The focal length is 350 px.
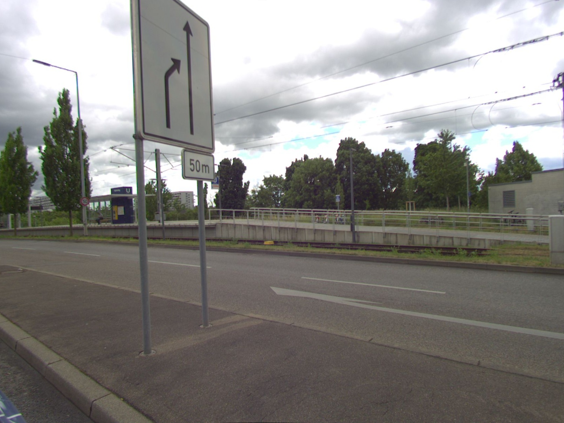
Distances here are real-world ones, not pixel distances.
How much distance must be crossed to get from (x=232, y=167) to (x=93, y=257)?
4515cm

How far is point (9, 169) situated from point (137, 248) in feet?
75.6

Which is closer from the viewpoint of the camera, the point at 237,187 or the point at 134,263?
the point at 134,263

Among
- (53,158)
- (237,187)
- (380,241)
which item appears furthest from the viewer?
(237,187)

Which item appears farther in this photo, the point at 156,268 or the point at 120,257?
the point at 120,257

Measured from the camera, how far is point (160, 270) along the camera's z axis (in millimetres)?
9600

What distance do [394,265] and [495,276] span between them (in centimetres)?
245

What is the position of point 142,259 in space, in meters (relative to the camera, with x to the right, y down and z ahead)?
(-4.85, 1.64, 11.98)

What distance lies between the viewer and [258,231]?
71.7ft

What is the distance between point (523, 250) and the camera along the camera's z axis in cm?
1274

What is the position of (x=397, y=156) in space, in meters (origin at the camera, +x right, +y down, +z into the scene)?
(15.53, -7.19, 48.35)

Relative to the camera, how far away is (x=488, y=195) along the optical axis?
35877 millimetres

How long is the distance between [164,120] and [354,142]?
46044 mm

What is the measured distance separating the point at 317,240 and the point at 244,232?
210 inches

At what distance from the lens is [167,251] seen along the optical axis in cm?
1512

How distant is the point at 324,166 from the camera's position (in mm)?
46316

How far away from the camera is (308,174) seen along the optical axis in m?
44.1

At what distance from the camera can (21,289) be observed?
6.48 metres

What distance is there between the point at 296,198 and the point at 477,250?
30.5 meters

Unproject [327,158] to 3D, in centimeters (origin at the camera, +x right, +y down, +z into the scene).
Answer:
(650, -740, 5102)

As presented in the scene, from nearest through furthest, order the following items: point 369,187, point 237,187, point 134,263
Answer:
point 134,263
point 369,187
point 237,187

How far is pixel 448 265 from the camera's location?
949 centimetres

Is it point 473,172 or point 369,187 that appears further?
point 369,187
